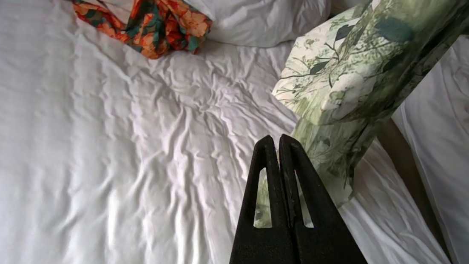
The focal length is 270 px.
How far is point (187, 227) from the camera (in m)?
0.574
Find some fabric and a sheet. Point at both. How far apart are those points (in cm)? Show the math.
Fabric: pixel (166, 27), depth: about 80.1 cm
Sheet: pixel (120, 132), depth: about 64.6 cm
Difference in the image plane: about 32.9 cm
Depth difference = 80.1 - 64.6 = 15.5 cm
Straight-line distance = sqrt(difference in the image plane^2 + depth difference^2) = sqrt(32.9^2 + 15.5^2) = 36.4 cm
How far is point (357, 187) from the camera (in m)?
0.790
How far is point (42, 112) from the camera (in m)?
0.606
